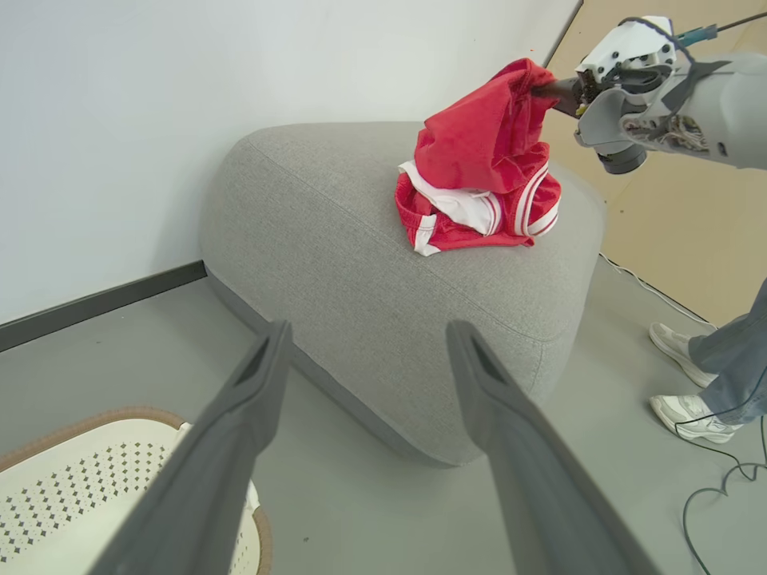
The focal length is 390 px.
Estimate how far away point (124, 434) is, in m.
0.371
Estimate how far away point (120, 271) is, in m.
0.587
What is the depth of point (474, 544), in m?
0.544
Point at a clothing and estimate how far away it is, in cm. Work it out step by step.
Pixel: (478, 192)
Opposite edges: (470, 93), (486, 245)
Span in the image = sqrt((486 - 470)**2 + (245 - 93)**2) = 153 px
Physical span ~ 17.3 cm
Depth = focal length * physical span / span in the image = 390 * 17.3 / 153 = 44.1 cm
